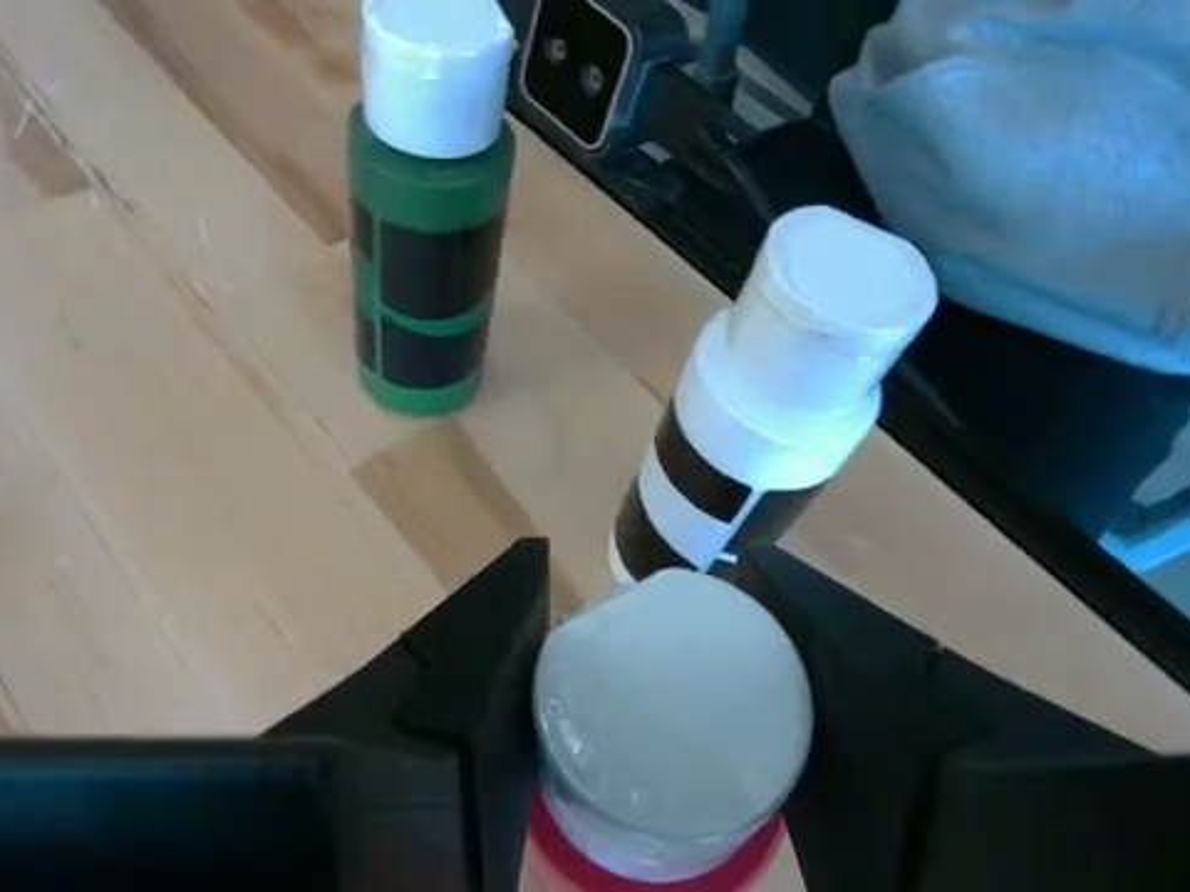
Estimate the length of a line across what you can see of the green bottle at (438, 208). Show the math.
True size ≈ 3.0 cm
Edges: (353, 208), (504, 208)
Apparent size = 504 − 353 = 151 px
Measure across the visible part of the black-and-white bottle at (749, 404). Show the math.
True size ≈ 3.1 cm
Edges: (684, 371), (848, 454)
Apparent size = √((848 − 684)² + (454 − 371)²) = 184 px
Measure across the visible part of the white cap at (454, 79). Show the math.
True size ≈ 2.5 cm
Edges: (363, 79), (506, 79)
Apparent size = 506 − 363 = 143 px
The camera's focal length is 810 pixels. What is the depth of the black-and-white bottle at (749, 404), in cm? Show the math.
Distance from the camera = focal length × true size ÷ apparent size = 810 × 3.1 ÷ 184 = 13.6 cm
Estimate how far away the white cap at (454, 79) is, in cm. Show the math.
Distance from the camera = focal length × true size ÷ apparent size = 810 × 2.5 ÷ 143 = 14.2 cm
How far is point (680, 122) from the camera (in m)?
0.255
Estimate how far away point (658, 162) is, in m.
0.269
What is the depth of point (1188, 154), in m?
0.432
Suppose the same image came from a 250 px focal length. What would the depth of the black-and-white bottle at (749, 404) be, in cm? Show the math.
Distance from the camera = focal length × true size ÷ apparent size = 250 × 3.1 ÷ 184 = 4.2 cm
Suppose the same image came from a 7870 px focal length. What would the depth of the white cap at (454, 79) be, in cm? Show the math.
Distance from the camera = focal length × true size ÷ apparent size = 7870 × 2.5 ÷ 143 = 137.6 cm
